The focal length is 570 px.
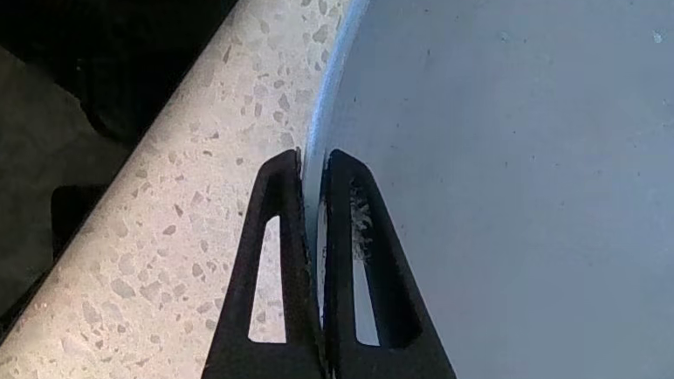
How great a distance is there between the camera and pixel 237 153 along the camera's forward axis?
0.455 feet

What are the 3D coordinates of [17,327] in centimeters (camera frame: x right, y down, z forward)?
(-7.8, 3.4, 12.8)

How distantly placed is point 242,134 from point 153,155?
0.02m

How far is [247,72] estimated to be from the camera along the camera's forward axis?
137 millimetres

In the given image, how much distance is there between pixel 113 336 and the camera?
0.13 m

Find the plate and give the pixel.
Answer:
[564, 181]

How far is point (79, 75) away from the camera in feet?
0.42

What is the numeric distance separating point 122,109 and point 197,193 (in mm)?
27

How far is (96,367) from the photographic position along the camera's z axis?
134mm

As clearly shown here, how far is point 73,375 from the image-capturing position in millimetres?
133

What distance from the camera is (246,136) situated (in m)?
0.14

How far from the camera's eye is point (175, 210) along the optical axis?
13.6 centimetres

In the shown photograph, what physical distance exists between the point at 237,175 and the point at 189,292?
0.03 metres

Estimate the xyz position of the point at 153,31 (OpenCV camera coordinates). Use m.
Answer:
(-0.044, -0.038, 0.132)
